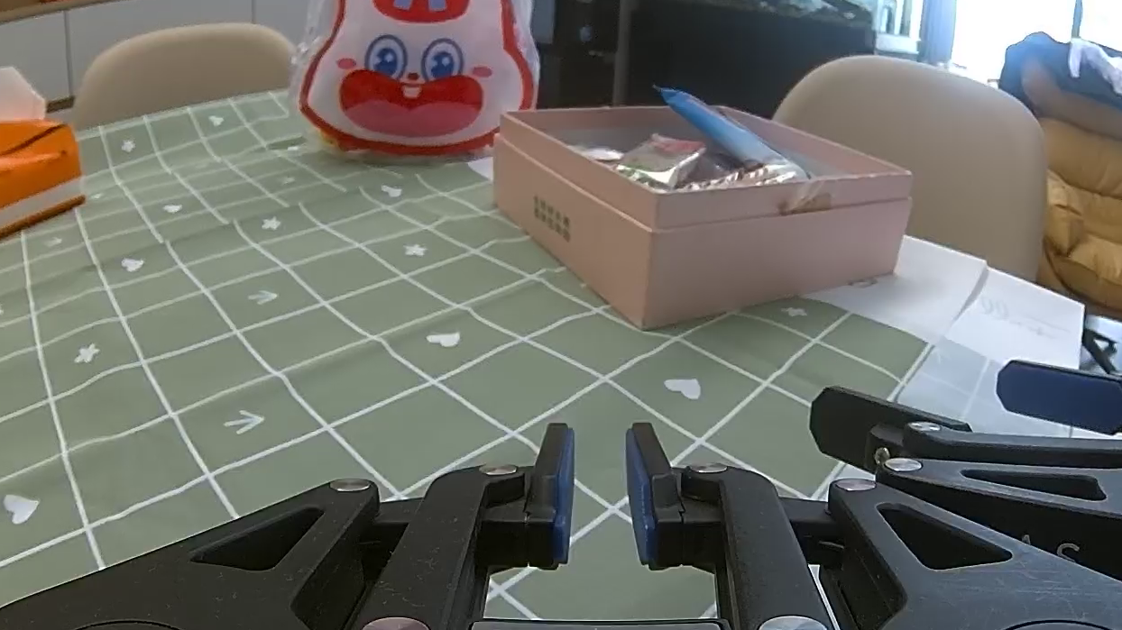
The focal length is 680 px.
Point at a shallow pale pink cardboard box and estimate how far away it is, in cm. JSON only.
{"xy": [663, 255], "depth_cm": 31.1}
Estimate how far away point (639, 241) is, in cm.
31.2
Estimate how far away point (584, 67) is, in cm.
244.6
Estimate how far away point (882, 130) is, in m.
0.775
